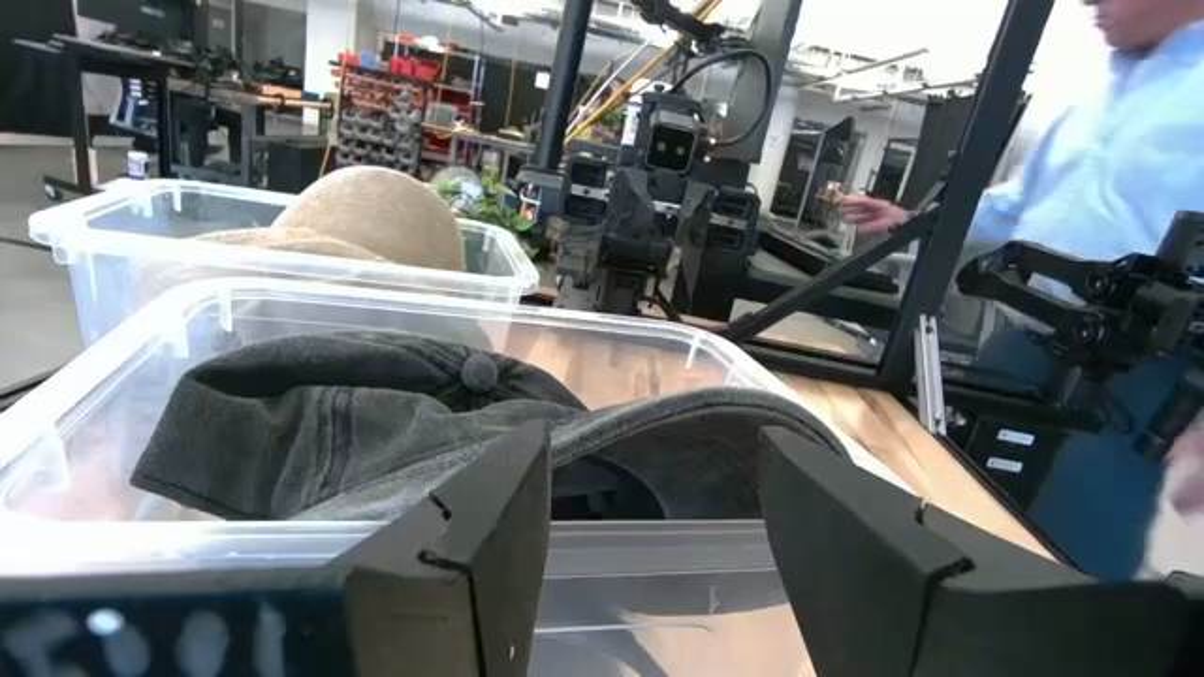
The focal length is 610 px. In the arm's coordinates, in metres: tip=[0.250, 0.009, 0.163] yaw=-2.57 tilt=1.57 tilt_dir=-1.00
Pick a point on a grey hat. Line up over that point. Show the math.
Grey hat: pixel (320, 425)
Where the gripper would land: below the image
Offset right in the image: about -0.095 m
Offset up in the image: about 0.080 m
Image right, in the arm's axes = (cos(yaw), sin(yaw)) = (cos(-2.57), sin(-2.57)) = (-0.841, -0.541)
Image up, in the arm's axes = (-sin(yaw), cos(yaw)) = (0.541, -0.841)
Move = offset right * image right + offset up * image up = -0.095 * (-0.841, -0.541) + 0.080 * (0.541, -0.841) = (0.123, -0.016) m
New position = tip + move = (0.250, 0.009) + (0.123, -0.016) = (0.373, -0.007) m
Length of the move = sqrt(0.123^2 + (-0.016)^2) = 0.124 m
Lined up to begin with (within 0.02 m)? 0.124 >= 0.02, so no
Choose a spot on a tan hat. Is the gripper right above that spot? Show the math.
Tan hat: pixel (369, 215)
Where the gripper would land: below the image
Offset right in the image: about -0.158 m
Offset up in the image: about 0.288 m
Image right, in the arm's axes = (cos(yaw), sin(yaw)) = (cos(-2.57), sin(-2.57)) = (-0.841, -0.541)
Image up, in the arm's axes = (-sin(yaw), cos(yaw)) = (0.541, -0.841)
Move = offset right * image right + offset up * image up = -0.158 * (-0.841, -0.541) + 0.288 * (0.541, -0.841) = (0.289, -0.157) m
New position = tip + move = (0.250, 0.009) + (0.289, -0.157) = (0.539, -0.148) m
Length of the move = sqrt(0.289^2 + (-0.157)^2) = 0.329 m
Lined up (within 0.02 m)? 0.329 >= 0.02, so no
